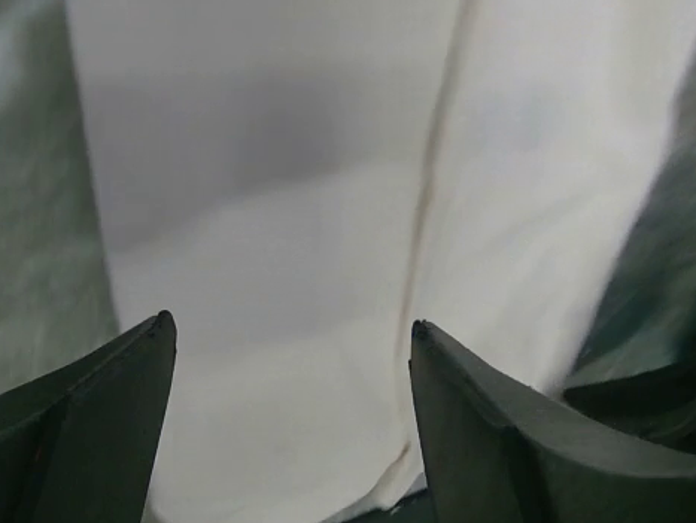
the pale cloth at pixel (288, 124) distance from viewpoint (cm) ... 18.4
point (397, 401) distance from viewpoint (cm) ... 29.5
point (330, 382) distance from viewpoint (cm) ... 26.2
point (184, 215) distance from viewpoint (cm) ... 18.2
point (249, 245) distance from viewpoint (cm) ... 20.0
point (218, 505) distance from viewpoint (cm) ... 26.9
